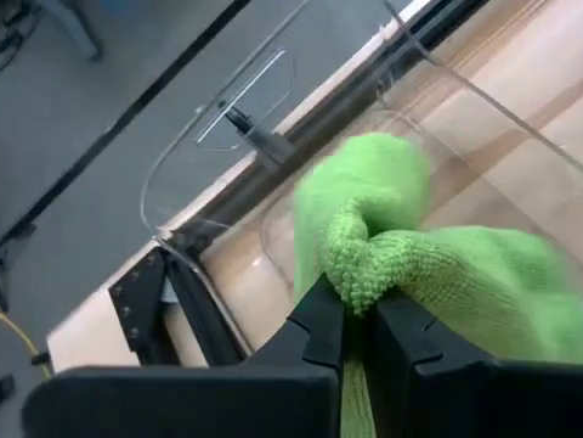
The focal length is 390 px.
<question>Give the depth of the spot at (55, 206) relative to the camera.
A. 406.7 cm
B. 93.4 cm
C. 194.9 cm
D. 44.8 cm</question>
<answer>C. 194.9 cm</answer>
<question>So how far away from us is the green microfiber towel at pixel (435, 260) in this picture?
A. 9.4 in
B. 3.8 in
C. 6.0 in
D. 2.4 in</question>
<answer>B. 3.8 in</answer>
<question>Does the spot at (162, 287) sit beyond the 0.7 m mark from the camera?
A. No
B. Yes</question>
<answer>A. No</answer>
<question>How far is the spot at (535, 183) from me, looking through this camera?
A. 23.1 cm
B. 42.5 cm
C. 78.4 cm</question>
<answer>A. 23.1 cm</answer>
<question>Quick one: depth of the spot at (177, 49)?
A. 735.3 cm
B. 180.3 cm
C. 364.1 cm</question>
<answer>B. 180.3 cm</answer>
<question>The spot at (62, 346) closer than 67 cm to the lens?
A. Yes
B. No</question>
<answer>A. Yes</answer>
